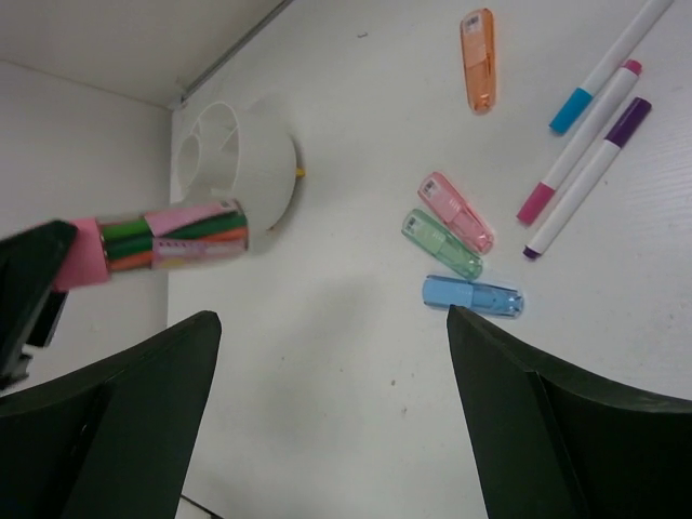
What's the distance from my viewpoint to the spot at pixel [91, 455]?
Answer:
about 3.0 in
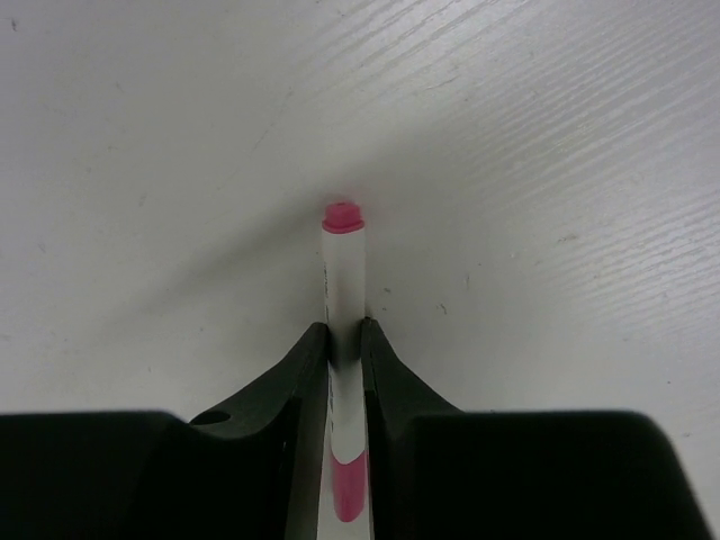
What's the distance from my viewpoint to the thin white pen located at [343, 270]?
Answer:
about 5.3 in
